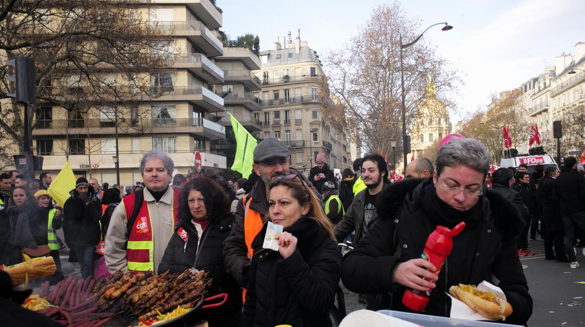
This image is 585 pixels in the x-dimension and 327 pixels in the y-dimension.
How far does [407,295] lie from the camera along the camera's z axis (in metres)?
2.07

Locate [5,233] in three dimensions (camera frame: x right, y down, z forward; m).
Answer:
(-4.09, 1.00, 6.41)

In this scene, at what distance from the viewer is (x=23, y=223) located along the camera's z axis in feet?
20.9

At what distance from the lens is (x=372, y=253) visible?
237 cm

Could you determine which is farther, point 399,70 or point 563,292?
point 399,70

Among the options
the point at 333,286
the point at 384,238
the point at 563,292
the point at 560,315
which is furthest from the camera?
the point at 563,292

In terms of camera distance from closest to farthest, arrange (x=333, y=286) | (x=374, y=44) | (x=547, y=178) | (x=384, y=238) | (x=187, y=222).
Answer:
1. (x=384, y=238)
2. (x=333, y=286)
3. (x=187, y=222)
4. (x=547, y=178)
5. (x=374, y=44)

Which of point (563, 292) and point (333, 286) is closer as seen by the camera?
point (333, 286)

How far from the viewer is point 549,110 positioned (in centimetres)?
7612

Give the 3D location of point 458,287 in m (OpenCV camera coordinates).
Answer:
(0.74, 0.55, 2.00)

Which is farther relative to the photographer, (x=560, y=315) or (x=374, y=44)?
(x=374, y=44)

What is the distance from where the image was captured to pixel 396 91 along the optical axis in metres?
37.3

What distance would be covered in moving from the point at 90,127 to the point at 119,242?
146ft

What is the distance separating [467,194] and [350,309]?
456cm

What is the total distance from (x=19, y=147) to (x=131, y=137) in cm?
2733

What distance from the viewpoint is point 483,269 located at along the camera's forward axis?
2188mm

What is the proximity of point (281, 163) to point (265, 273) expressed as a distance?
49.2 inches

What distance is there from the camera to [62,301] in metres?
3.27

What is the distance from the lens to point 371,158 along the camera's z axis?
548 centimetres

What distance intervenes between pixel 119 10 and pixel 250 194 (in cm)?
1370

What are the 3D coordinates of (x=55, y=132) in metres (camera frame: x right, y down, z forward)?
(-23.49, -3.04, 44.56)

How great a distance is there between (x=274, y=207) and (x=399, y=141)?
4261 cm

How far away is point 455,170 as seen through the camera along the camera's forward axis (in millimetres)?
2219
